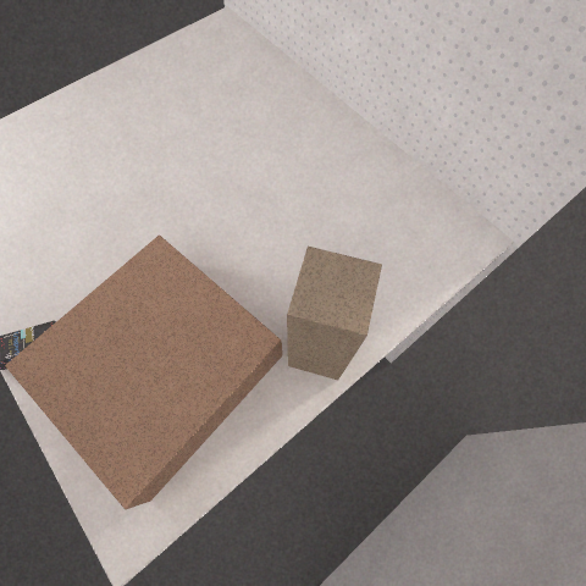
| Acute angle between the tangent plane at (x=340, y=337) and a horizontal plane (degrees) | 90 |
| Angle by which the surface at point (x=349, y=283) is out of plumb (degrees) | 90 |
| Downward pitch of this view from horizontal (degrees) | 67 |
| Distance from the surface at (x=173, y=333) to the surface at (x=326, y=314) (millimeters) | 214 |
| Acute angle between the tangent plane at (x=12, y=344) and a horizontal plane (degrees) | 0 |
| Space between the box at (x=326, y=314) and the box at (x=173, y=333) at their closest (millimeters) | 11 |
